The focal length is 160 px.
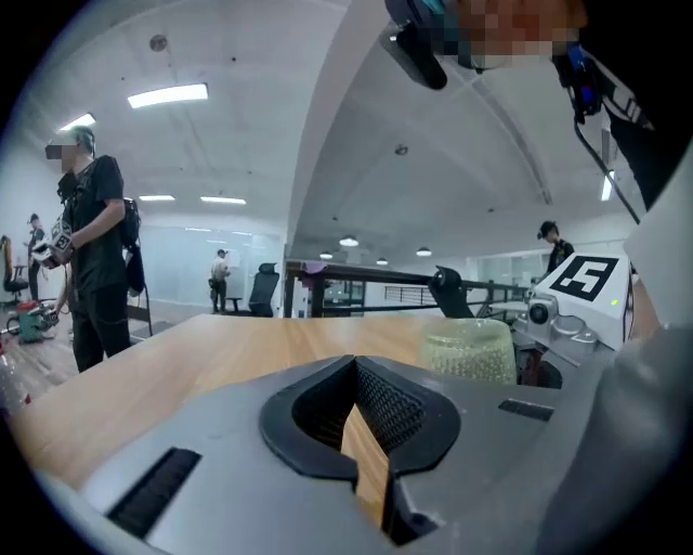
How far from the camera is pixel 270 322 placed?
1.908ft

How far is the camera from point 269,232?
16.015 feet

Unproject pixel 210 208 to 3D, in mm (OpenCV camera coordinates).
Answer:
(-4520, -2185, 4134)

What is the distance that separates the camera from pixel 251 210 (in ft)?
15.456

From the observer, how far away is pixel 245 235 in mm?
4536

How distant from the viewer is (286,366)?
11.03 inches

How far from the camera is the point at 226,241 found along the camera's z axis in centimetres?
428.0

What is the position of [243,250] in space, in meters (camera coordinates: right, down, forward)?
(-3.289, -0.768, 4.485)

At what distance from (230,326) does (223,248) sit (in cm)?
521.0

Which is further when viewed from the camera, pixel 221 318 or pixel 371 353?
pixel 221 318

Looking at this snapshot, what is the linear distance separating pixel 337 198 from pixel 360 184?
0.816 m

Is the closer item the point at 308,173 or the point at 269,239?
the point at 308,173

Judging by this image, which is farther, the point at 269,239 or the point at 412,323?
the point at 269,239

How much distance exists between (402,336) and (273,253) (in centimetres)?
518.9

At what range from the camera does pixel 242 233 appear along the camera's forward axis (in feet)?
14.734

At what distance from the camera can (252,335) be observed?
418mm

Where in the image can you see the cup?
(468, 347)

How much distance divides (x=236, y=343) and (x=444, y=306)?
3.399 ft
